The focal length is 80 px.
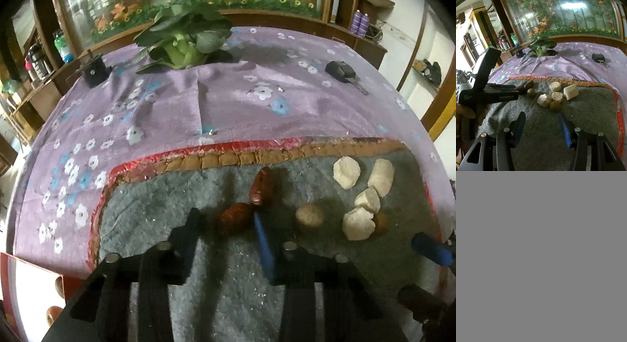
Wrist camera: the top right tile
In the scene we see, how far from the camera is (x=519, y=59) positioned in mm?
532

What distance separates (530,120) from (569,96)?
3.82 inches

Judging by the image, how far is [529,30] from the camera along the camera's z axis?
122.9 cm

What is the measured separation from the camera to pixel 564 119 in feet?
0.296

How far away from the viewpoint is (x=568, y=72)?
0.250 metres

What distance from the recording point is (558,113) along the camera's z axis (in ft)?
0.515

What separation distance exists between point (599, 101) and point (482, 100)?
225mm

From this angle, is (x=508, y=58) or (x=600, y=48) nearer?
(x=600, y=48)

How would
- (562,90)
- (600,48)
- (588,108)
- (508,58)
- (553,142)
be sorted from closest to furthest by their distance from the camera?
(553,142) < (588,108) < (562,90) < (600,48) < (508,58)

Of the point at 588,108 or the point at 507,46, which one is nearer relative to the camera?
the point at 588,108

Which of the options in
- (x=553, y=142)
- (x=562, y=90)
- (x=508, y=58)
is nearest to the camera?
(x=553, y=142)

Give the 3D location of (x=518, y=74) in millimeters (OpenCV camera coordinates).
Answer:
(-102, -50, 352)

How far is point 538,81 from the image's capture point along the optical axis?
0.250 meters

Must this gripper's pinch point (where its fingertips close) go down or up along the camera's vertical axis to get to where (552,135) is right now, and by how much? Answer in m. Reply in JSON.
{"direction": "down", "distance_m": 0.040}

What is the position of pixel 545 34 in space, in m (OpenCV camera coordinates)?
(0.071, -0.869, 1.176)

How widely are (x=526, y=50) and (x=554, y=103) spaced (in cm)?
67.2

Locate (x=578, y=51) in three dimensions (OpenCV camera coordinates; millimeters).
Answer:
(198, -188, 380)

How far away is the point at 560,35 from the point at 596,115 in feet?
4.269

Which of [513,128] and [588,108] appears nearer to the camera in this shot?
[513,128]

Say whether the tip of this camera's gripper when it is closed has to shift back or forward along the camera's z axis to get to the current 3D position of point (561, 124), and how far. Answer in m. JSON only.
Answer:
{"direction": "back", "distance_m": 0.032}

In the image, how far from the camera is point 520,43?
4.687ft

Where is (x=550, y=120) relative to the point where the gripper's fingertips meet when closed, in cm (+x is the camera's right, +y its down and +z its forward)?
(1.8, 1.9, 2.5)

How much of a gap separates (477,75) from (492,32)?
8.204 feet

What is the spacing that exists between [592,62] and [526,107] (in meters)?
0.293

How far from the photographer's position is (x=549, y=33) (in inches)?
45.26

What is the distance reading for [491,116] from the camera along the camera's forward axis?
195 mm

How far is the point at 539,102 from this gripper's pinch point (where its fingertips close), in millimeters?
53
